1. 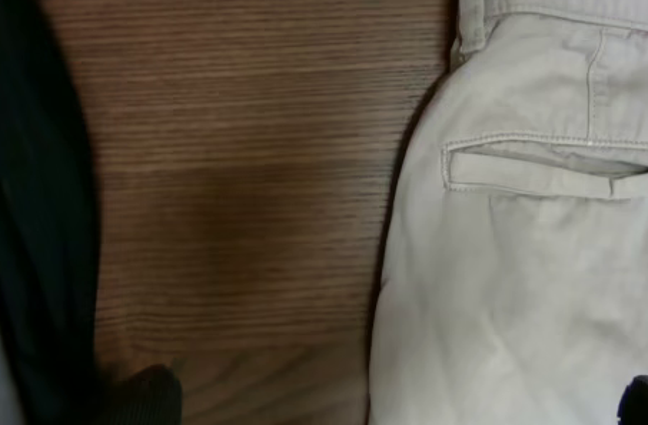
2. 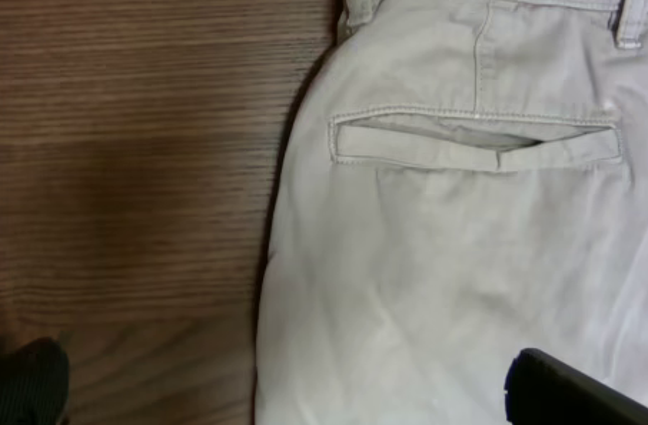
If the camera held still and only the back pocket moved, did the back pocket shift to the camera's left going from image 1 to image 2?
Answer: Yes.
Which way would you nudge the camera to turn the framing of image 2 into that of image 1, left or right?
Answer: Left.
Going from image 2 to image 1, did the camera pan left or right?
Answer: Left.
